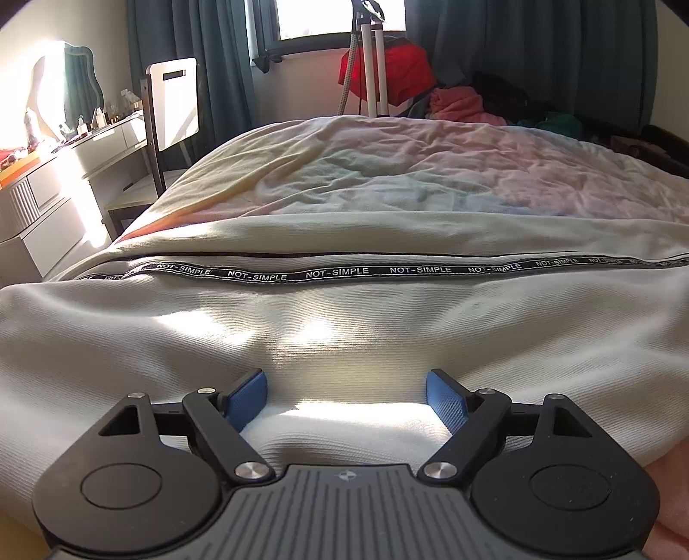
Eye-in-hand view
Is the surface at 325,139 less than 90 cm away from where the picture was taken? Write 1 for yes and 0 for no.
1
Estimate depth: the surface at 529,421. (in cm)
It's 8.6 cm away.
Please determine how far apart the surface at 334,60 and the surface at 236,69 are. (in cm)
I get 51.1 cm.
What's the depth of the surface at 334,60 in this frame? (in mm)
It's 1309 mm away.
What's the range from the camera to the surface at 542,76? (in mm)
Roughly 1129 mm from the viewpoint.
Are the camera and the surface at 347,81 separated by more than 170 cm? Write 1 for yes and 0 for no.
0
